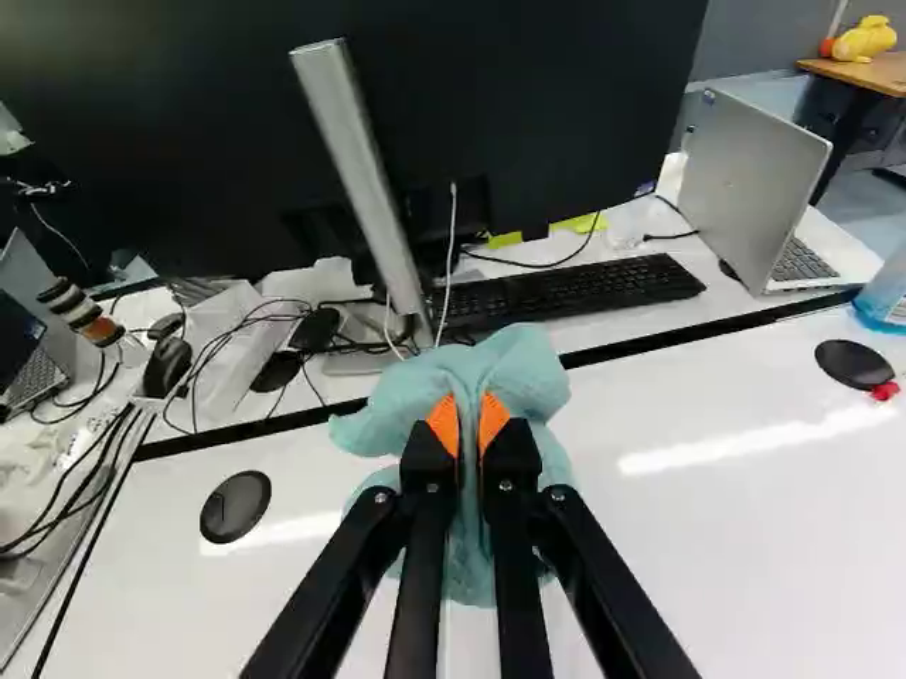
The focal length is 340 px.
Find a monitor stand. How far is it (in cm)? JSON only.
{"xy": [361, 170], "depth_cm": 31.7}
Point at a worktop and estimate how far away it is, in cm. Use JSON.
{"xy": [708, 525], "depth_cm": 33.6}
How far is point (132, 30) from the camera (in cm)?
28.0
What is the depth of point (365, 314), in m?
0.613
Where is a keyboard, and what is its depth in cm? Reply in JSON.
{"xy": [574, 293], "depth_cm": 54.9}
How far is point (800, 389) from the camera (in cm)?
42.1
